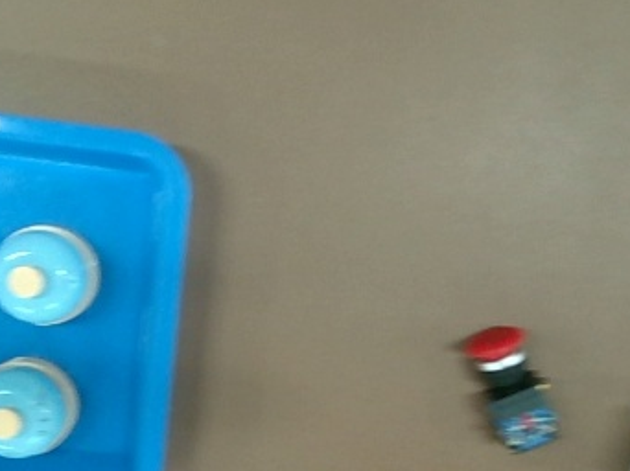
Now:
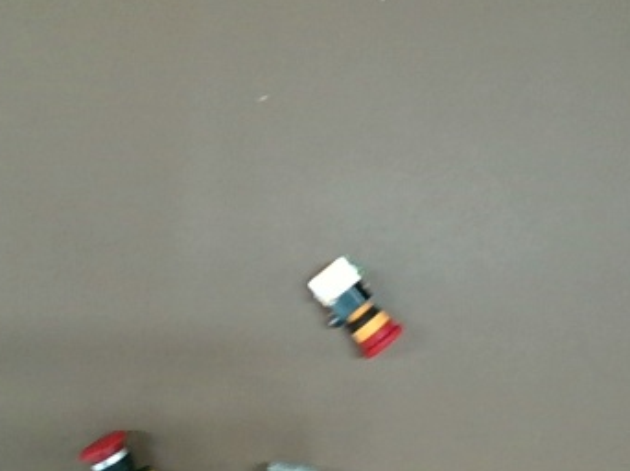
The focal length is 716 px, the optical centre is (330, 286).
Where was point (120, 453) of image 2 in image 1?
[519, 355]
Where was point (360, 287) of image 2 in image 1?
out of view
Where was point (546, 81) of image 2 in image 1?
out of view
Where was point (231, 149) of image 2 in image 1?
out of view
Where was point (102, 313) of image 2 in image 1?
[500, 186]
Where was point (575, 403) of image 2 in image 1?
out of view
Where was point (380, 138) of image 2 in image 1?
out of view
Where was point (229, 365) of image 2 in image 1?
out of view
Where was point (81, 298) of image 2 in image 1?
[479, 166]
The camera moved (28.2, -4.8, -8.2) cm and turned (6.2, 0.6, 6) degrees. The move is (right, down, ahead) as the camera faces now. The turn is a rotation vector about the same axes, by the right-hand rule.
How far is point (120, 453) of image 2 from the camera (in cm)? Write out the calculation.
Same point in image 1: (519, 355)
Lens distortion: small
With the camera's turn undone = (519, 355) rotated by (-6.2, -0.6, -6) degrees = (524, 414)
Parallax in x = 524 - 120 = 404 px
Pixels from centre = 524 - 330 = 194 px
Depth = (focal length * move right - pixels from centre * move ahead) / parallax = (716 * 28.2 - 194 * (-8.2)) / 404 = (20191.2 - (-1590.8)) / 404 = 21782 / 404 = 53.9 cm
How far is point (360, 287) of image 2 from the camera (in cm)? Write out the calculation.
Same point in image 1: out of view, so can't triangulate
Depth: about 54.1 cm
